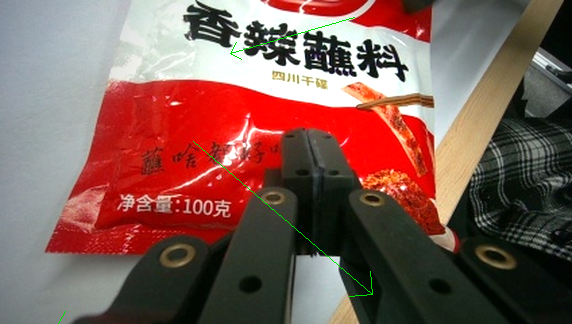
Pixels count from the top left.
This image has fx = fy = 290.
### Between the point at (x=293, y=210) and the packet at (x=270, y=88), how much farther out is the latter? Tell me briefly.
The packet at (x=270, y=88) sits 4.7 centimetres further back.

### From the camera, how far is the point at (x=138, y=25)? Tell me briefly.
Somewhere near 11.8 centimetres.

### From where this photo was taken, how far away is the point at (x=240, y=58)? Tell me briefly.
It's about 11.9 centimetres away.

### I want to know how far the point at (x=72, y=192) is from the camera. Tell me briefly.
Maybe 9.2 centimetres.

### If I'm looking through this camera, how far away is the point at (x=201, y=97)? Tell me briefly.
About 10.5 centimetres from the camera.

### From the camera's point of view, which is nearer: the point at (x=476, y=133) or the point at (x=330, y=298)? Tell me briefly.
the point at (x=330, y=298)

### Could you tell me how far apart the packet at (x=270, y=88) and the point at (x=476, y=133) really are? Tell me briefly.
About 12.7 centimetres, straight-line.

